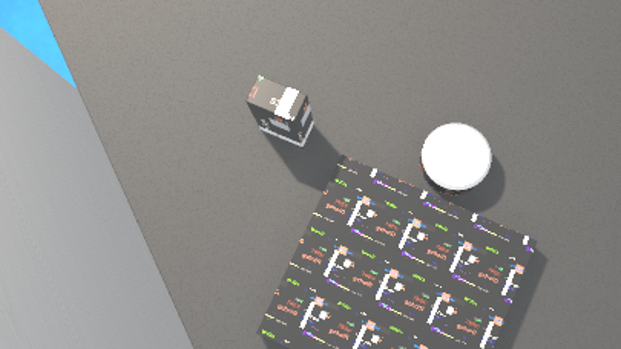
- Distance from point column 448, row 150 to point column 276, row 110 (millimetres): 212
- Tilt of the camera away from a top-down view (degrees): 16
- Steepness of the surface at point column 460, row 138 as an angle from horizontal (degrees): 0
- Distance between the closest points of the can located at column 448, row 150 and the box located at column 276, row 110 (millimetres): 142
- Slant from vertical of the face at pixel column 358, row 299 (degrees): 90
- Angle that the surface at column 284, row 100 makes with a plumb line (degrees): 90
